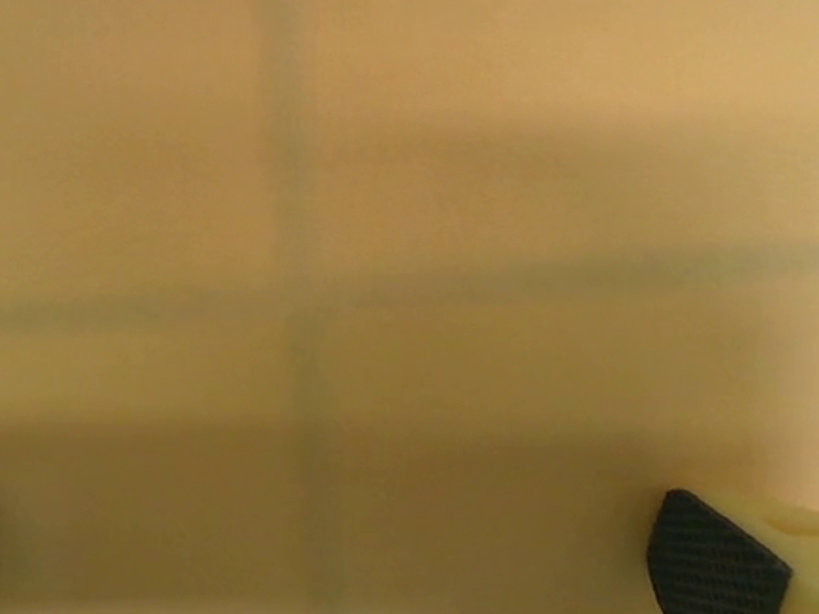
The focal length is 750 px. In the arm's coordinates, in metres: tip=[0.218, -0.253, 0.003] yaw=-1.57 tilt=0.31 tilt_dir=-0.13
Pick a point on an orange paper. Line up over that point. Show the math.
Orange paper: pixel (311, 170)
Where the gripper would land: (318, 519)
Gap right in the image ~ -0.001 m
Gap up in the image ~ 0.044 m
Image right, in the arm's axes = (cos(yaw), sin(yaw)) = (cos(-1.57), sin(-1.57)) = (0.001, -1.000)
Image up, in the arm's axes = (-sin(yaw), cos(yaw)) = (1.000, 0.001)
Move = gap right * image right + gap up * image up = -0.001 * (0.001, -1.000) + 0.044 * (1.000, 0.001) = (0.044, 0.001) m
Goal = tip + move = (0.218, -0.253) + (0.044, 0.001) = (0.262, -0.252) m
Distance to move = sqrt(0.044**2 + 0.001**2) = 0.044 m
Lined up before the move (within 0.02 m)? 0.044 >= 0.02, so no
